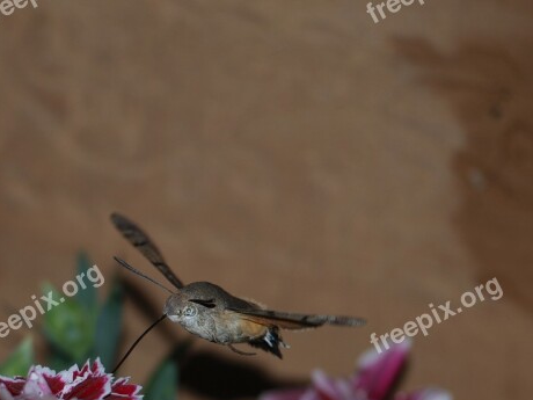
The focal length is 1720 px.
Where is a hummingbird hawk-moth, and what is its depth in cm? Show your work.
Pixel: (218, 305)
Opposite edges: (116, 259), (362, 324)
Size in the image = sqrt((362 - 116)**2 + (324 - 259)**2) = 254 px
Physical size ~ 4.8 cm
Depth = focal length * physical size / size in the image = 1720 * 4.8 / 254 = 32.5 cm
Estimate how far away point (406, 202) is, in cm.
44.1
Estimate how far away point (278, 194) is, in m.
0.447
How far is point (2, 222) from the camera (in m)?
0.470
